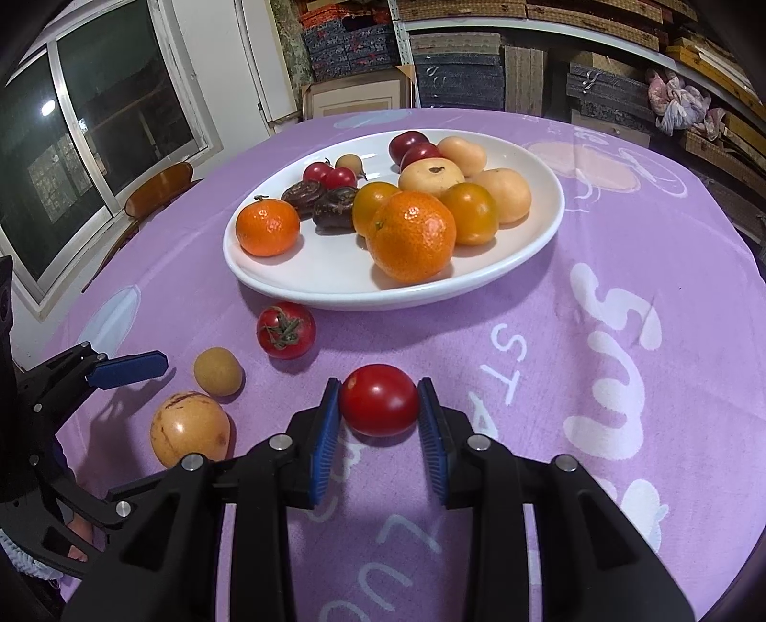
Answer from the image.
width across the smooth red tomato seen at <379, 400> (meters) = 0.031
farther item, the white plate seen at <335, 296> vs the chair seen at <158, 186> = chair
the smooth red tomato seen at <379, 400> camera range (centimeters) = 10.4
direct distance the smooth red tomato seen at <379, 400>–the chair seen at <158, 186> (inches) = 45.1
